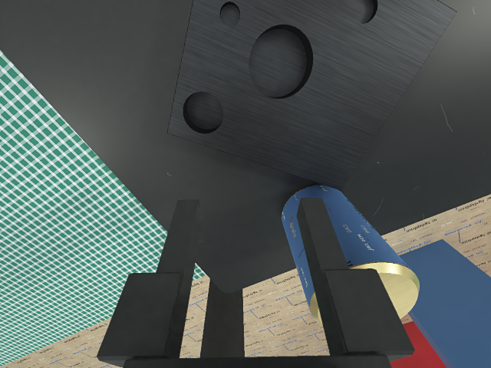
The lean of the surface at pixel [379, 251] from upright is 0°.
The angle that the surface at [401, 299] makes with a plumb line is 90°.
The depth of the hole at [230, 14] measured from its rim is 0.006 m.
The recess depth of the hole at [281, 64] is 0.015 m.
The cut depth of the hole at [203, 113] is 0.016 m.
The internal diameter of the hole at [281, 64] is 0.046 m.
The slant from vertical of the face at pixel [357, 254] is 0°.
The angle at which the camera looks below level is 63°.
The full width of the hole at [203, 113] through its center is 0.031 m.
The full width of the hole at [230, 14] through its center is 0.013 m.
